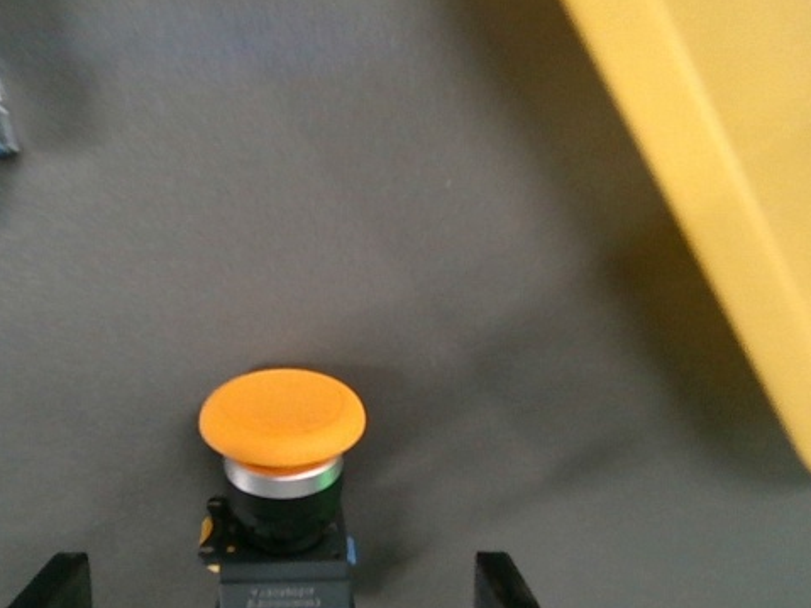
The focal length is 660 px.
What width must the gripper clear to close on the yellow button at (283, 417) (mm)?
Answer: Roughly 39 millimetres
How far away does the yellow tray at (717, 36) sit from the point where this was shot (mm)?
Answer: Roughly 147 millimetres
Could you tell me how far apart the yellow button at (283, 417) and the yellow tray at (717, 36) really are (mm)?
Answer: Roughly 132 millimetres
